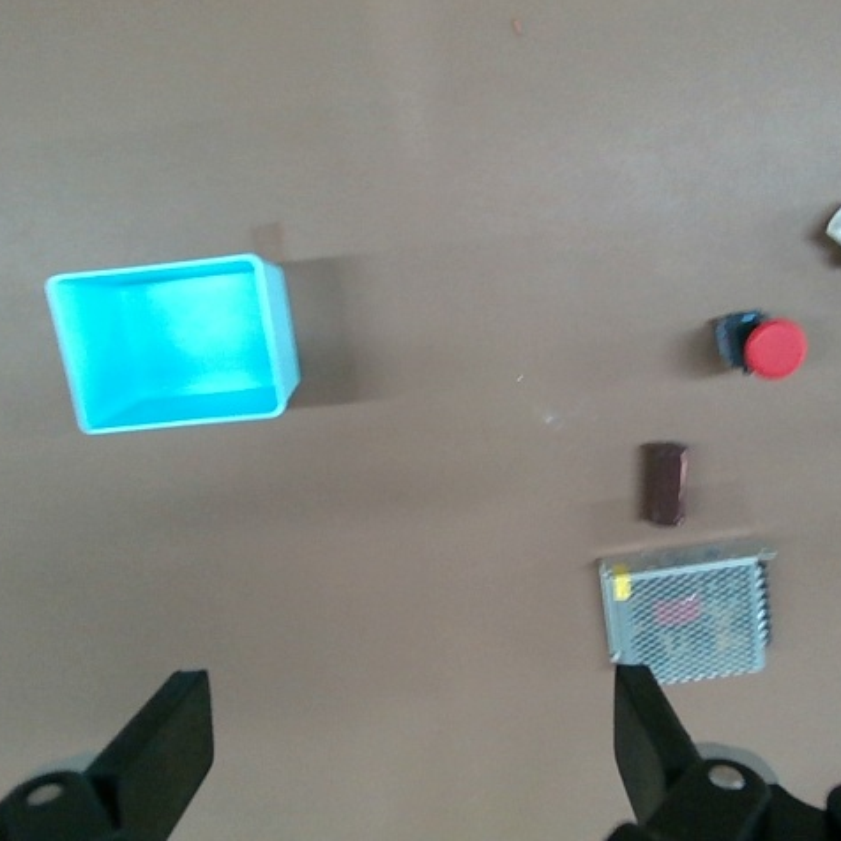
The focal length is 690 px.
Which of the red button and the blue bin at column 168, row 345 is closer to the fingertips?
the red button
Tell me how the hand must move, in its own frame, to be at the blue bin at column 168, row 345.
8.4 inches to the left, 3.6 inches up and 14.4 inches forward
